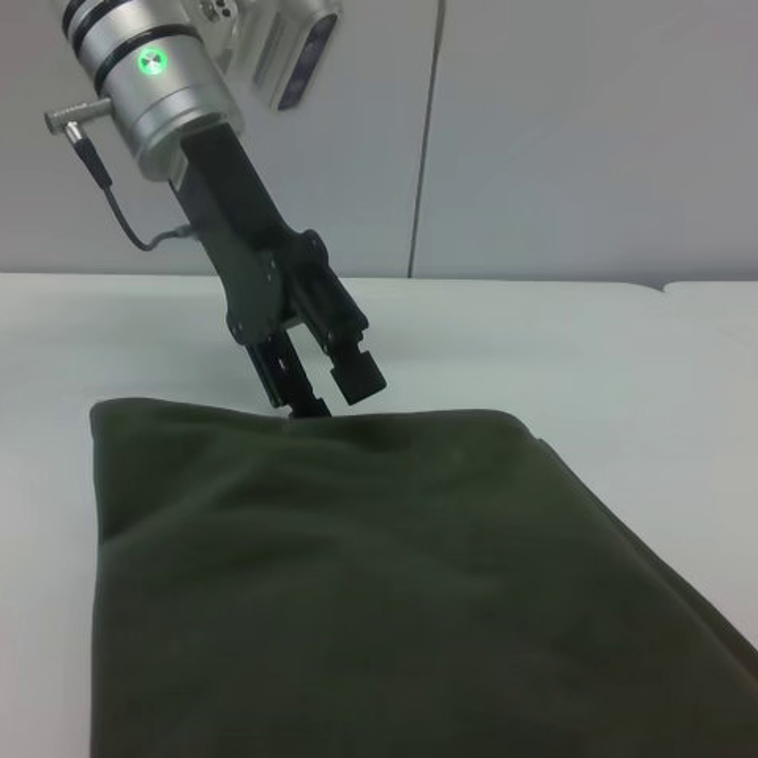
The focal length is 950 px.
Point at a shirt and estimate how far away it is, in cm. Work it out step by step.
Position in the image: (370, 586)
Endpoints: (97, 577), (681, 577)
Apparent span = 681 - 97 = 584 px
Real span: about 23.9 cm
Distance = focal length * real span / apparent span = 950 * 23.9 / 584 = 38.9 cm
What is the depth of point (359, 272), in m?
0.789
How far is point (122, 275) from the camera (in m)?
0.748
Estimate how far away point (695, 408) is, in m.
0.583
